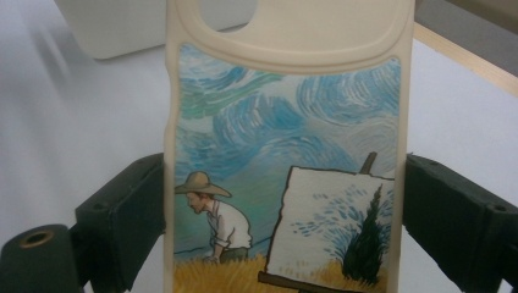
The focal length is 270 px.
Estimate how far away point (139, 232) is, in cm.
6.7
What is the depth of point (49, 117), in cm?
22.2
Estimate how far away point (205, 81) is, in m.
0.079
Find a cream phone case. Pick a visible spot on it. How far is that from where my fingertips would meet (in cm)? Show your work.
Where the fingertips would meet: at (279, 161), depth ≈ 11.2 cm
Cream phone case: at (284, 153), depth ≈ 8.0 cm
Ahead = object depth − fingertip depth = 8.0 − 11.2 = -3.2 cm
Right of the fingertips ≈ -0.1 cm
Down from the fingertips ≈ -0.4 cm
Straight-line distance = √(ahead² + right² + down²) = √((-3.2)² + (-0.1)² + (-0.4)²) = 3.2 cm
